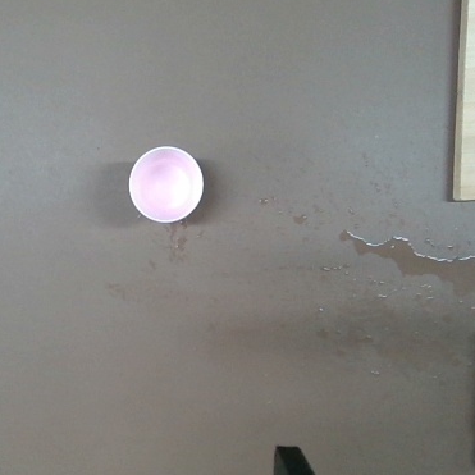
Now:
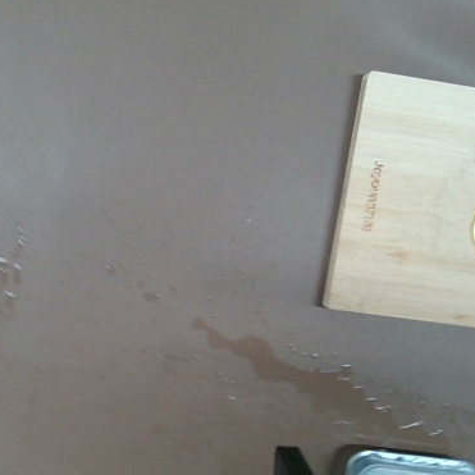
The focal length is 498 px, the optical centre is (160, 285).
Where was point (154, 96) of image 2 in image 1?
[278, 43]
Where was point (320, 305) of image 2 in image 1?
[451, 199]
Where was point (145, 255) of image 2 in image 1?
[290, 184]
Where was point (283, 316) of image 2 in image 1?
[419, 216]
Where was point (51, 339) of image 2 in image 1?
[221, 271]
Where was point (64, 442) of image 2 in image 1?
[244, 357]
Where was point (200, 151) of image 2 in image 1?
[325, 84]
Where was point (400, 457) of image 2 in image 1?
out of view
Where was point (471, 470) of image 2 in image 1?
out of view
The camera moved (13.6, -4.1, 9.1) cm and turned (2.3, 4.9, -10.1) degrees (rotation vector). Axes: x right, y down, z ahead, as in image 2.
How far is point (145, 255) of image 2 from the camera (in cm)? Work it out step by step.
Match in image 1: (290, 184)
Lens distortion: small
Without the rotation = (290, 184) rotated by (-2.3, -4.9, 10.1) degrees = (258, 226)
Parallax in x = 258 - 145 = 113 px
Pixels from centre = 258 - 160 = 98 px
Depth = (focal length · move right - pixels from centre · move ahead) / parallax = (498 · 13.6 - 98 · 9.1) / 113 = (6772.8 - 891.8) / 113 = 5881 / 113 = 52.0 cm
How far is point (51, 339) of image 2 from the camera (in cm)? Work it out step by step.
Match in image 1: (221, 271)
Lens distortion: small
Without the rotation = (221, 271) rotated by (-2.3, -4.9, 10.1) degrees = (178, 298)
Parallax in x = 178 - 51 = 127 px
Pixels from centre = 178 - 160 = 18 px
Depth = (focal length · move right - pixels from centre · move ahead) / parallax = (498 · 13.6 - 18 · 9.1) / 127 = (6772.8 - 163.8) / 127 = 6609 / 127 = 52.0 cm
